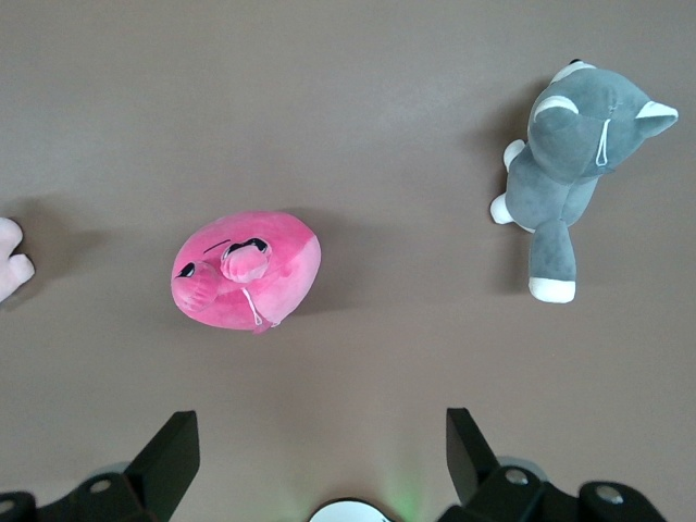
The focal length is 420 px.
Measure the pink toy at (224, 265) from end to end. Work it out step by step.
Actual size: about 16.4 cm
Opposite edges: (175, 259), (314, 278)
Apparent size = sqrt((314 - 175)^2 + (278 - 259)^2) = 140 px
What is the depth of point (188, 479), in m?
0.140
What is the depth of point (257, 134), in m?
0.565
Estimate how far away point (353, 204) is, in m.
0.586
